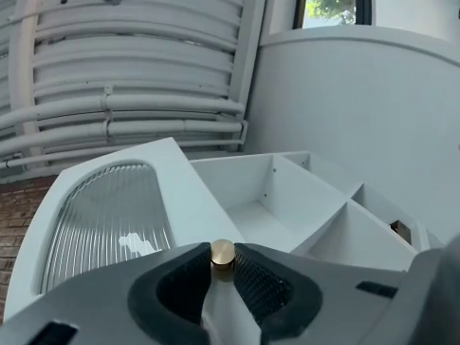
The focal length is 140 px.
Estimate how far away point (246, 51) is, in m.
1.05
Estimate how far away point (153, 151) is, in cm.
24.4
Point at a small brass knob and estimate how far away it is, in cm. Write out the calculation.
Location: (222, 252)
Edge pixels: (222, 239), (222, 267)
Span in pixels = 267 - 239 = 28 px
Actual span ≈ 1.7 cm
Depth = focal length × actual span / span in pixels = 140 × 1.7 / 28 = 8.5 cm
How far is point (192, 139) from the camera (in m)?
1.07
